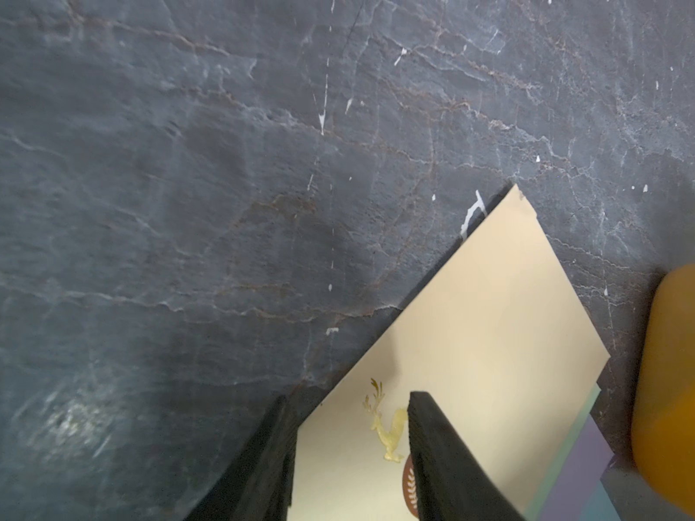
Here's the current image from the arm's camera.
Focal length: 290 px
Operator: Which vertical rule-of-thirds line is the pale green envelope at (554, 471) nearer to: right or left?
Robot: Right
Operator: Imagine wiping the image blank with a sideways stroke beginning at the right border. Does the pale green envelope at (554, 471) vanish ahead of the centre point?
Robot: Yes
